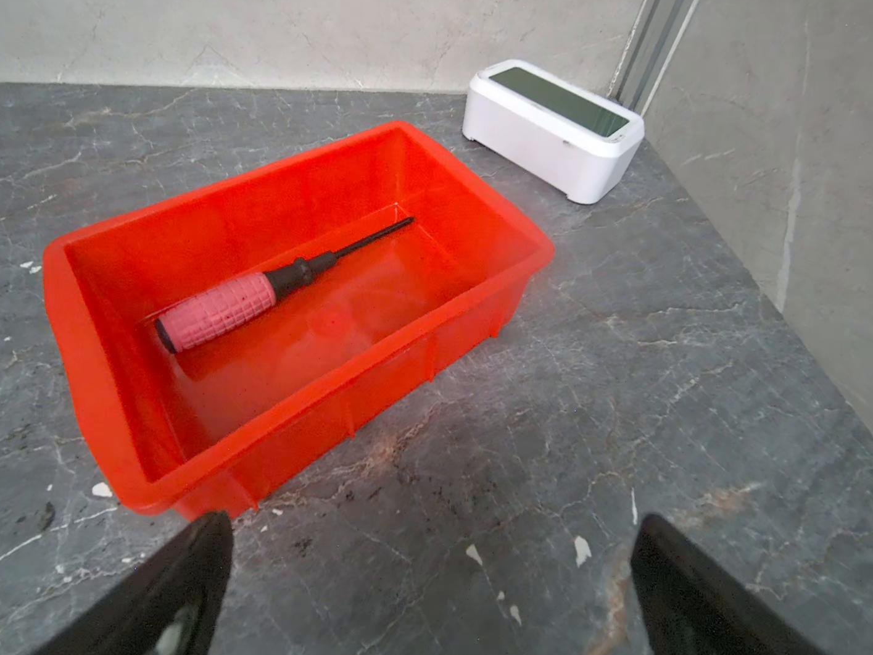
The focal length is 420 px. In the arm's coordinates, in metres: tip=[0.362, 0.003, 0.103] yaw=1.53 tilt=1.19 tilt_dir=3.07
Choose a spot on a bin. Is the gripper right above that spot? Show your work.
Bin: at (380, 385)
Going straight down, the gripper lands at: (413, 594)
Gap right in the image ≈ -0.019 m
Gap up in the image ≈ 0.070 m
Image right, in the arm's axes = (cos(yaw), sin(yaw)) = (cos(1.53), sin(1.53)) = (0.041, 0.999)
Image up, in the arm's axes = (-sin(yaw), cos(yaw)) = (-0.999, 0.041)
Move = gap right · image right + gap up · image up = -0.019 · (0.041, 0.999) + 0.070 · (-0.999, 0.041) = (-0.071, -0.016) m
New position = tip + move = (0.362, 0.003) + (-0.071, -0.016) = (0.291, -0.013) m
Length of the move = √((-0.071)² + (-0.016)²) = 0.073 m
Lined up (within 0.02 m)? 0.073 ≥ 0.02, so no
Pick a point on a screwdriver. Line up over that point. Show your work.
Screwdriver: at (277, 282)
Going straight down, the gripper lands at: (413, 594)
Gap right in the image ≈ -0.083 m
Gap up in the image ≈ 0.135 m
Image right, in the arm's axes = (cos(yaw), sin(yaw)) = (cos(1.53), sin(1.53)) = (0.041, 0.999)
Image up, in the arm's axes = (-sin(yaw), cos(yaw)) = (-0.999, 0.041)
Move = gap right · image right + gap up · image up = -0.083 · (0.041, 0.999) + 0.135 · (-0.999, 0.041) = (-0.138, -0.077) m
New position = tip + move = (0.362, 0.003) + (-0.138, -0.077) = (0.224, -0.074) m
Length of the move = √((-0.138)² + (-0.077)²) = 0.158 m
Lined up before the move (within 0.02 m)? 0.158 ≥ 0.02, so no
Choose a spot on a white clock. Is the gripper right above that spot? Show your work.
White clock: at (552, 129)
Going straight down, the gripper lands at: (413, 594)
Gap right in the image ≈ 0.093 m
Gap up in the image ≈ 0.267 m
Image right, in the arm's axes = (cos(yaw), sin(yaw)) = (cos(1.53), sin(1.53)) = (0.041, 0.999)
Image up, in the arm's axes = (-sin(yaw), cos(yaw)) = (-0.999, 0.041)
Move = gap right · image right + gap up · image up = 0.093 · (0.041, 0.999) + 0.267 · (-0.999, 0.041) = (-0.263, 0.104) m
New position = tip + move = (0.362, 0.003) + (-0.263, 0.104) = (0.099, 0.107) m
Length of the move = √((-0.263)² + 0.104²) = 0.283 m
Lined up (within 0.02 m)? 0.283 ≥ 0.02, so no
